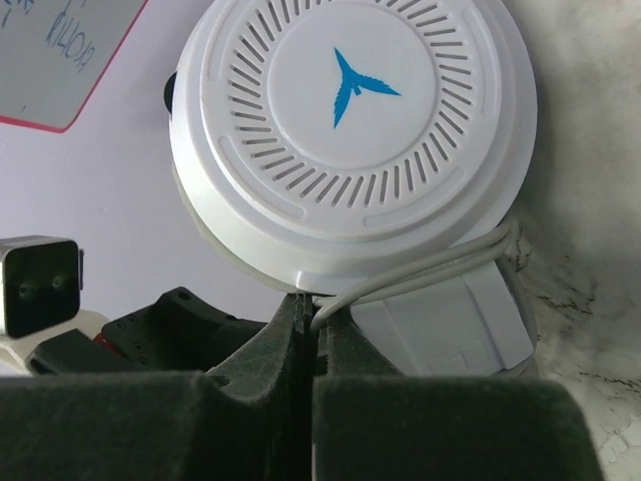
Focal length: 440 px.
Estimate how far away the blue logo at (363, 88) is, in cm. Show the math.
Physical size ≈ 1.3 cm
Opposite edges: (340, 88), (392, 88)
Apparent size = 392 − 340 = 52 px
Depth = focal length × physical size ÷ apparent size = 440 × 1.3 ÷ 52 = 11.0 cm
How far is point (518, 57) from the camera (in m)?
0.114
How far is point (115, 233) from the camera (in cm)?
56.0
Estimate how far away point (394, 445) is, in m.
0.030
